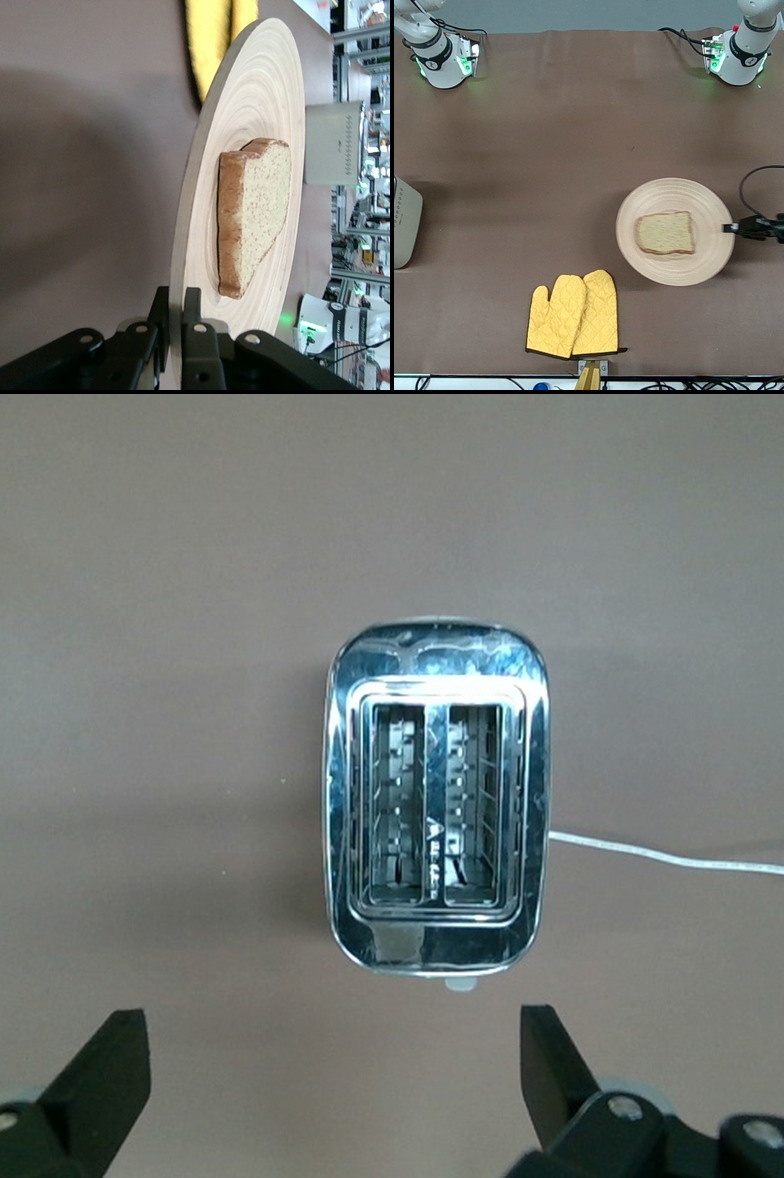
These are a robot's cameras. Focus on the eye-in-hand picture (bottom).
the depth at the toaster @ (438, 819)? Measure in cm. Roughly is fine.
The camera is 43 cm from the toaster @ (438, 819).

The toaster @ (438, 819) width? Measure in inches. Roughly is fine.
My estimate is 6 in.

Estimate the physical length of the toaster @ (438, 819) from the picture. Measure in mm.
Somewhere around 245 mm.

